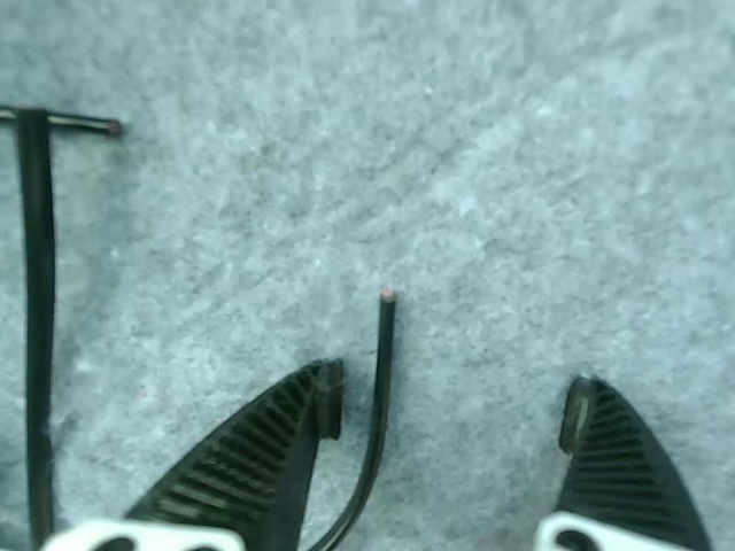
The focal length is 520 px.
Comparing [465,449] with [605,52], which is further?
[465,449]

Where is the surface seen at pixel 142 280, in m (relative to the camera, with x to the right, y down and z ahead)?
(-0.051, 0.001, 0.112)

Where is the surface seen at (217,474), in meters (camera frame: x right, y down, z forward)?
(-0.026, 0.033, 0.085)

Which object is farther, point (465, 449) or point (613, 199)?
point (465, 449)

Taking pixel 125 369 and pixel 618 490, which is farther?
pixel 125 369

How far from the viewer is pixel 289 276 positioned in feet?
0.357

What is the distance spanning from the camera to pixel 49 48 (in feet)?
0.324

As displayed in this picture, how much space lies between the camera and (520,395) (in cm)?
11.3

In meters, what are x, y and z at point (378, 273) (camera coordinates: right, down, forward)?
(0.000, 0.000, 0.107)

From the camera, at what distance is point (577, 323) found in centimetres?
10.7

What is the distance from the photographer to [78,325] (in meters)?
0.117

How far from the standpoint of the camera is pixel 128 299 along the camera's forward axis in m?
0.113

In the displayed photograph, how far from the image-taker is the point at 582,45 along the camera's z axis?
9.1 cm

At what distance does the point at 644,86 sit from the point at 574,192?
0.070ft

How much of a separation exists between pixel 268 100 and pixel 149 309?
0.052 meters

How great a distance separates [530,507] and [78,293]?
11.4 centimetres

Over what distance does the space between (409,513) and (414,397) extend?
3.2cm

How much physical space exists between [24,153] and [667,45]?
119mm

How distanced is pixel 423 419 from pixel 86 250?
0.082 meters

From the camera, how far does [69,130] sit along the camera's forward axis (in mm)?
104

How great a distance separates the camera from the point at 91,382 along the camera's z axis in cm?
12.1
